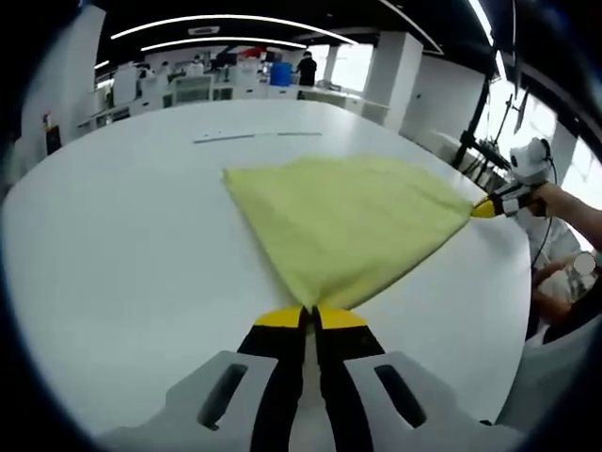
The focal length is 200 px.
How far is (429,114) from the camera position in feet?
12.109

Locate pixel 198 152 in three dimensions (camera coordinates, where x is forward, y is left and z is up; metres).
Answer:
(0.290, 0.192, 0.118)

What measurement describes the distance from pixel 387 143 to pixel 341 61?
5.843 meters

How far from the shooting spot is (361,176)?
0.293 metres

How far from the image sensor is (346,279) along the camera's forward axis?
14.3 cm

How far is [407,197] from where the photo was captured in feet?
0.889

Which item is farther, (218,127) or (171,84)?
(171,84)

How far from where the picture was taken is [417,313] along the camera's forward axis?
138 millimetres

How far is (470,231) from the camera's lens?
25.7cm

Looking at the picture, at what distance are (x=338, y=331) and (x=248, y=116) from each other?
0.592 m

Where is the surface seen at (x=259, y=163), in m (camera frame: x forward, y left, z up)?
(0.286, 0.077, 0.086)

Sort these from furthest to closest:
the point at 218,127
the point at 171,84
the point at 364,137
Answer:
the point at 171,84 → the point at 364,137 → the point at 218,127

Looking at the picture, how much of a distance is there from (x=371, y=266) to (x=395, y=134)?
0.742 metres

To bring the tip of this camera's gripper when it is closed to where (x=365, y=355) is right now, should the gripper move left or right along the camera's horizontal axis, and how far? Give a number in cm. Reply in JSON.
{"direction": "right", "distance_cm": 2.5}

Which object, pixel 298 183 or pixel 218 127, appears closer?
pixel 298 183

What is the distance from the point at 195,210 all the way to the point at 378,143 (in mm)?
499

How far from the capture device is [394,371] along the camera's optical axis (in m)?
0.051

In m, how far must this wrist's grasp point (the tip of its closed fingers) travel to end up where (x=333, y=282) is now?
0.025

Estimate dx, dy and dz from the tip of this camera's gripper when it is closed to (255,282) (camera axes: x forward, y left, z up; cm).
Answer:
(1.6, 3.8, 0.4)

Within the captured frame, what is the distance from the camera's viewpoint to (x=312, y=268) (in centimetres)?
14.5

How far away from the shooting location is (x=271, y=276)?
147 millimetres

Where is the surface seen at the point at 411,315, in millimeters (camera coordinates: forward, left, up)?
(136, -84, -78)

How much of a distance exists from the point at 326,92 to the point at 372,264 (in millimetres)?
3000

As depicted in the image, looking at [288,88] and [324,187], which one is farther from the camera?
[288,88]

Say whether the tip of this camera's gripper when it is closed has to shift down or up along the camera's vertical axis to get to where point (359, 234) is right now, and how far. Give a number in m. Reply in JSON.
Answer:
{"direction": "up", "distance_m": 0.037}

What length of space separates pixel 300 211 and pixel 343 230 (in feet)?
0.151

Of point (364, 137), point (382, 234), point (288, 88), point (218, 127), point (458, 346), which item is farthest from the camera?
point (288, 88)
